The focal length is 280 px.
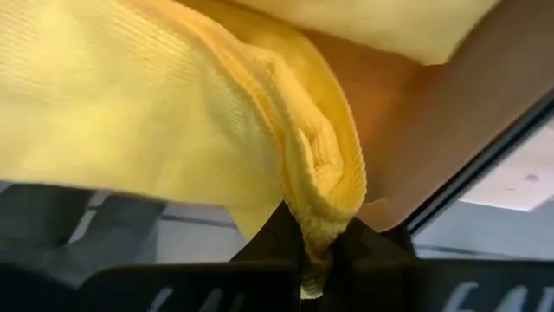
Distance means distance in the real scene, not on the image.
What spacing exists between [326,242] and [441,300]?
38mm

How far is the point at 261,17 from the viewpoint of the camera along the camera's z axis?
0.14 meters

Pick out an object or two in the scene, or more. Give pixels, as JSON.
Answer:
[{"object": "yellow towel", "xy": [173, 113]}]

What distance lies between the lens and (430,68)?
0.556ft

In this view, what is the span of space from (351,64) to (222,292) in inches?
6.16

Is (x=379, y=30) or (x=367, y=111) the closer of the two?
(x=379, y=30)

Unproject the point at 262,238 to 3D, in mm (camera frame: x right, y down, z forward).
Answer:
(-5, 20, 68)

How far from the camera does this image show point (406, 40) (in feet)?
0.50

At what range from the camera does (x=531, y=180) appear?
242 millimetres

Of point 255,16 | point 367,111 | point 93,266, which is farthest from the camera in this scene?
point 93,266

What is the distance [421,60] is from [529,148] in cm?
13.2

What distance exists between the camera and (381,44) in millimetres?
154

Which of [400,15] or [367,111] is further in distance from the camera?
[367,111]

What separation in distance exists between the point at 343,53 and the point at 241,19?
6.0 centimetres

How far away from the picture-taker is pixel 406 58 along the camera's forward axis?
16.3 centimetres

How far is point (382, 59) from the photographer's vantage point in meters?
0.16

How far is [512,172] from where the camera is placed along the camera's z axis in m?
0.23

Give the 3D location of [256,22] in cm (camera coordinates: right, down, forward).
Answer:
(-1.2, -6.8, 13.9)
